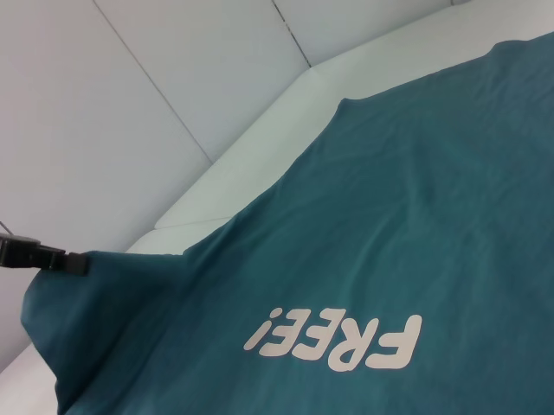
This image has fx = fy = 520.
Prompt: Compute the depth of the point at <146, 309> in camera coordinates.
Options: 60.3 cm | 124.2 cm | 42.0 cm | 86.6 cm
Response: 60.3 cm

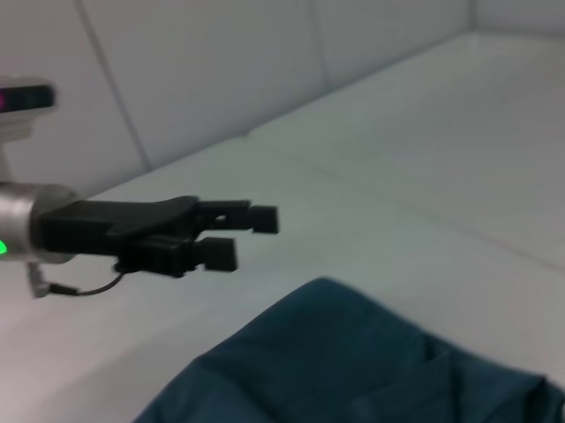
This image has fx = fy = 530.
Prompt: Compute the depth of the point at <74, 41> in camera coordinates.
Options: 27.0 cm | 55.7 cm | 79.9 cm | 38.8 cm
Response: 79.9 cm

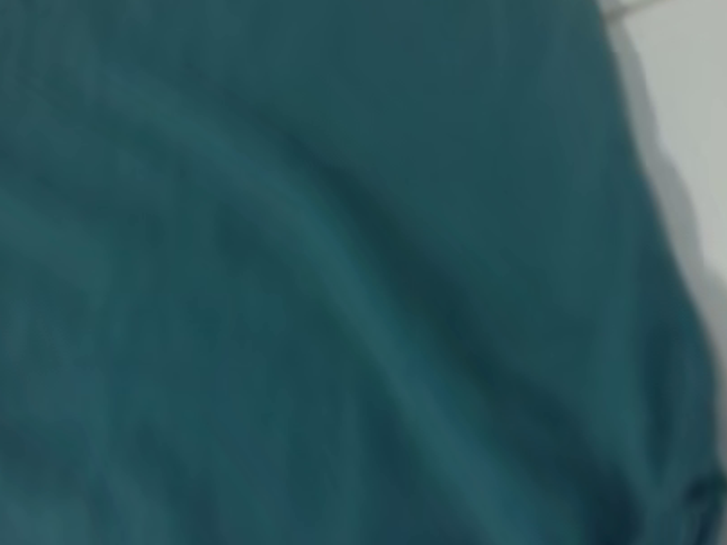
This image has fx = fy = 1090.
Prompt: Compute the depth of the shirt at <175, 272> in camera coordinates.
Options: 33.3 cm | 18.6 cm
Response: 33.3 cm

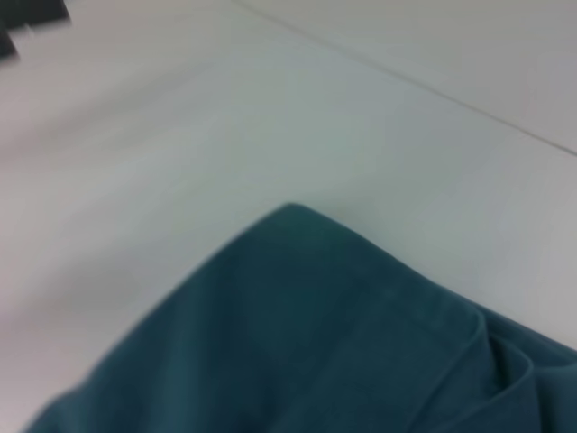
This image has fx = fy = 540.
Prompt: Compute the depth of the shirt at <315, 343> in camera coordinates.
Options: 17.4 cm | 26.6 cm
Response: 26.6 cm

